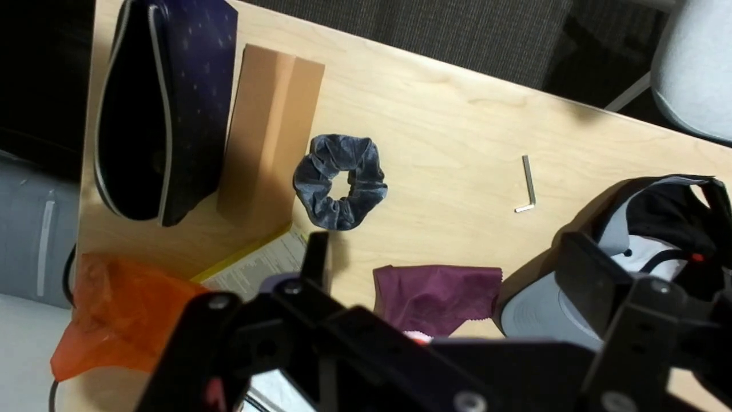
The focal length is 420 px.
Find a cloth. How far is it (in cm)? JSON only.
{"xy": [433, 296], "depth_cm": 44.5}
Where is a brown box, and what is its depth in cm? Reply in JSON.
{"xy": [281, 78], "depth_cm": 33.4}
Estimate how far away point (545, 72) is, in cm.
114.1
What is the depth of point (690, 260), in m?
0.452
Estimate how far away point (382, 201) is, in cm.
43.7
